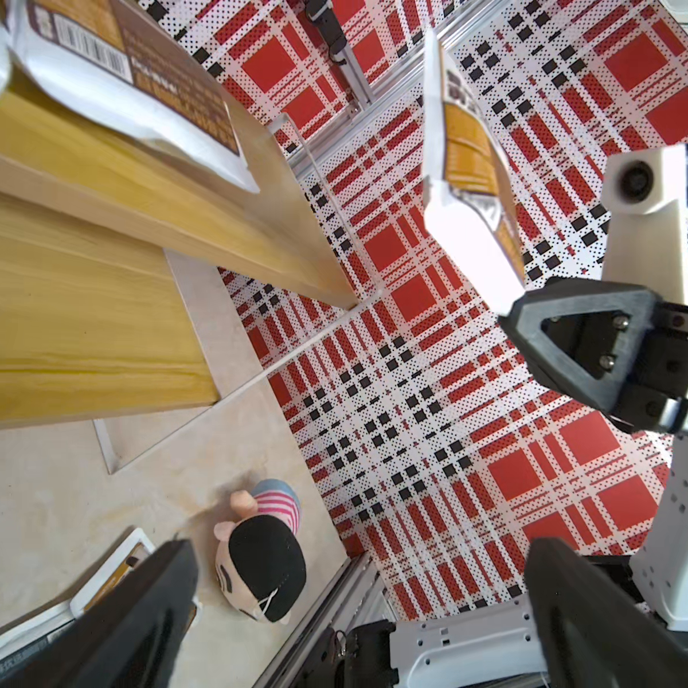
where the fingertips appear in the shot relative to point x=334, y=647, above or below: Above.
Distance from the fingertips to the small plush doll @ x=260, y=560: 415 mm.
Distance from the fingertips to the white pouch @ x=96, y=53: 164 mm.
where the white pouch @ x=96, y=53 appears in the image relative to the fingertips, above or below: Above.
